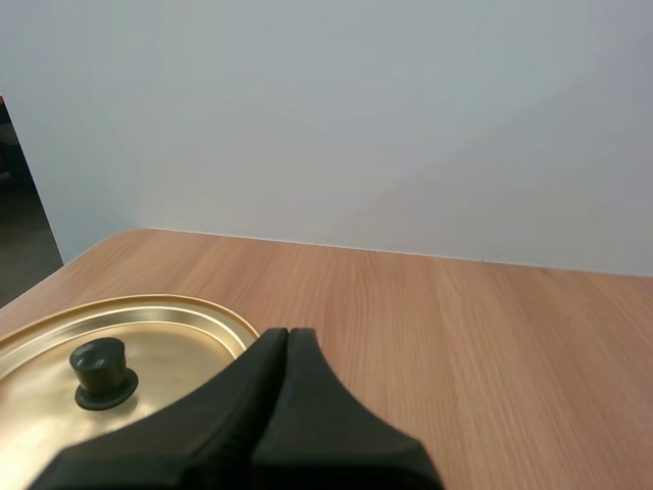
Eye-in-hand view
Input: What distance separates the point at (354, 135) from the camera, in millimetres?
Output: 436 millimetres
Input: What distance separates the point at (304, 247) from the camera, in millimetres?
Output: 501 millimetres
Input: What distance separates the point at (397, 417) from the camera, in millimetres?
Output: 278 millimetres
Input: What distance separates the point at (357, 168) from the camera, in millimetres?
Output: 454 millimetres
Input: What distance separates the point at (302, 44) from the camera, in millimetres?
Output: 399 millimetres
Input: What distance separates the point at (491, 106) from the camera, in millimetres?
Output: 405 millimetres
